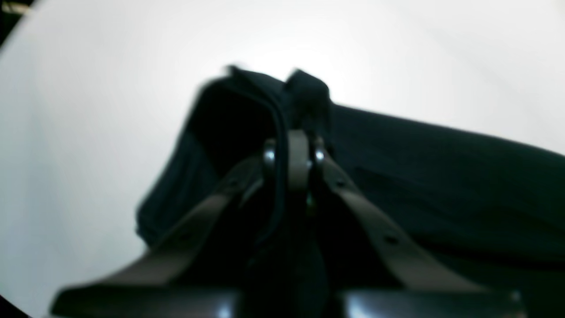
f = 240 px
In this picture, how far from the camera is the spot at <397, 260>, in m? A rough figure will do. 0.06 m.
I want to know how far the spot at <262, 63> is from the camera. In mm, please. 281 mm.
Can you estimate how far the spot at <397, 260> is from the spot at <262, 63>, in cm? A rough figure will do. 27 cm.
